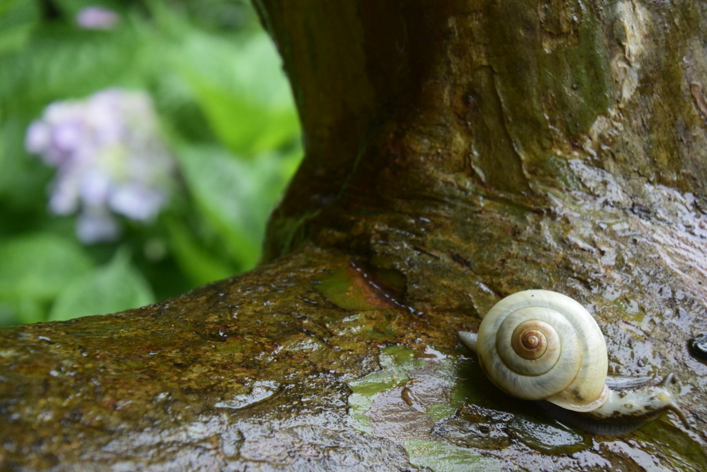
Teleop here, how wide is the blurred hydrangea blossom at <104, 160> so I can set the jaws (centimetres)? Digits only.
11.0
What distance is the blurred hydrangea blossom at <104, 160> from the camera at (centimetres)? Digits only.
85.9
